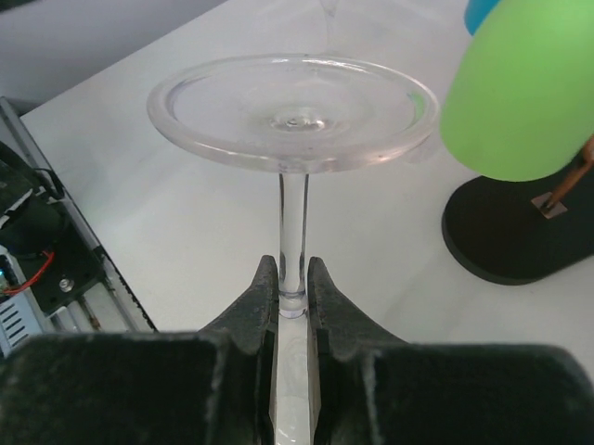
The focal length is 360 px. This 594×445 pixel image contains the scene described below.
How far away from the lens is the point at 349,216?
0.405m

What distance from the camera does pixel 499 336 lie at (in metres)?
0.327

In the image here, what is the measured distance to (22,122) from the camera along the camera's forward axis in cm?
54.1

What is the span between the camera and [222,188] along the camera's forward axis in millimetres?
442

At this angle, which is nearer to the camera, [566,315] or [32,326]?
[566,315]

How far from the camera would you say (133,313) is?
0.371 m

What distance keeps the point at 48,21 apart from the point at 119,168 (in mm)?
292

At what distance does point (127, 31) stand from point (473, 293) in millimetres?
681

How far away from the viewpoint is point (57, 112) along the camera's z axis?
0.543 m

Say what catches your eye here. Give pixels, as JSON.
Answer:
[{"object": "clear wine glass", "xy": [292, 111]}, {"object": "green glass", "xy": [520, 103]}]

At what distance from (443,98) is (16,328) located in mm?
570

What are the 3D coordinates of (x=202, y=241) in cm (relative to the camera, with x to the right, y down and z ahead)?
(-10.9, 2.1, 40.7)

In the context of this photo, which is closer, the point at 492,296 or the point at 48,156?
the point at 492,296

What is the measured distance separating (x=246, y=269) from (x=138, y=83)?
371 mm

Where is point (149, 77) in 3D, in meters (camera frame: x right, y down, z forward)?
(-0.235, -0.227, 0.564)

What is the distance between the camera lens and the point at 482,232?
14.28 inches

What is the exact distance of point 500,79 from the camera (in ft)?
0.564

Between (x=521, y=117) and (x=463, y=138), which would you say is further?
(x=463, y=138)
